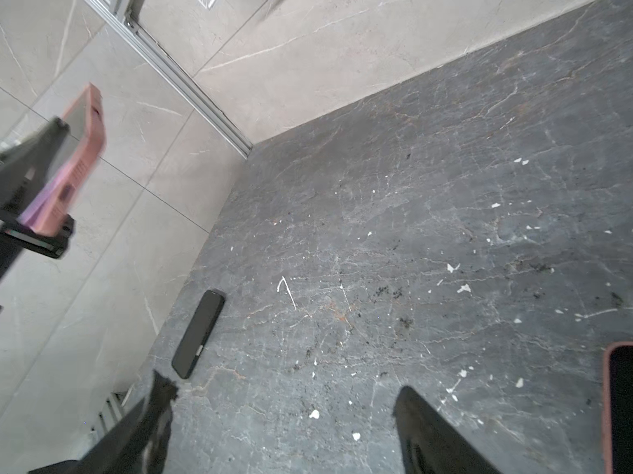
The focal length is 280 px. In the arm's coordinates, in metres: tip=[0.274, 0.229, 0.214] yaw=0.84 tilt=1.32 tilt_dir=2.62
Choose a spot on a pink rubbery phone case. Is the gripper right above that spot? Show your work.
Pink rubbery phone case: at (43, 216)
Where the gripper would land: (450, 468)
Gap right in the image ≈ -0.113 m
Gap up in the image ≈ 0.096 m
Image right, in the arm's axes = (cos(yaw), sin(yaw)) = (cos(0.84), sin(0.84)) = (0.667, 0.745)
Image up, in the arm's axes = (-sin(yaw), cos(yaw)) = (-0.745, 0.667)
Move = gap right * image right + gap up * image up = -0.113 * (0.667, 0.745) + 0.096 * (-0.745, 0.667) = (-0.147, -0.020) m
Goal = tip + move = (0.274, 0.229) + (-0.147, -0.020) = (0.127, 0.209) m
Distance to move = sqrt((-0.147)^2 + (-0.020)^2) = 0.148 m
Lined up (within 0.02 m)? 0.148 >= 0.02, so no
